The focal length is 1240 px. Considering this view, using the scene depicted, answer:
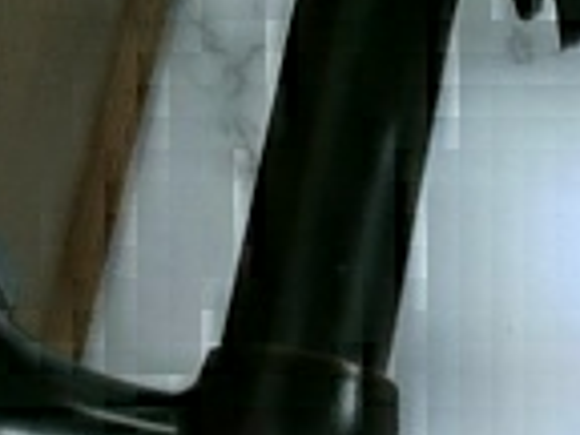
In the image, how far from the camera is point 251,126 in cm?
25.0

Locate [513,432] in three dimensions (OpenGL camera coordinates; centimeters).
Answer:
(4.2, -4.0, -23.1)

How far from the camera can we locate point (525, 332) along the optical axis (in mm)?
236

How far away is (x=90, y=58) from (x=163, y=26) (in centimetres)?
4.5

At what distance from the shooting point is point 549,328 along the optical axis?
0.236 meters

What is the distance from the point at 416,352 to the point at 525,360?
0.067 ft

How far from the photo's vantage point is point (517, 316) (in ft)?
0.778

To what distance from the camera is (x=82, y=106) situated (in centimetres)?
21.3

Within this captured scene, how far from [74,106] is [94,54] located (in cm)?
1.1

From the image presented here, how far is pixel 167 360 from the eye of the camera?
238 mm

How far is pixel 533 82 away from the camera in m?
0.250

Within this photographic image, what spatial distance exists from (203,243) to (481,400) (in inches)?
2.43

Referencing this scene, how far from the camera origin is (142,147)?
0.250 metres

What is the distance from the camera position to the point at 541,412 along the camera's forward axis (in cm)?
23.2

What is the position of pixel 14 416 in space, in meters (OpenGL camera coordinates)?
(-0.030, -0.022, -0.136)

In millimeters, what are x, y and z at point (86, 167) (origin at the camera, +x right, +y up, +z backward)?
(-36, 9, -220)

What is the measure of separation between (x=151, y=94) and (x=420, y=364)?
0.077 metres

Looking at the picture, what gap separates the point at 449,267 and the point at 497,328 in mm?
15
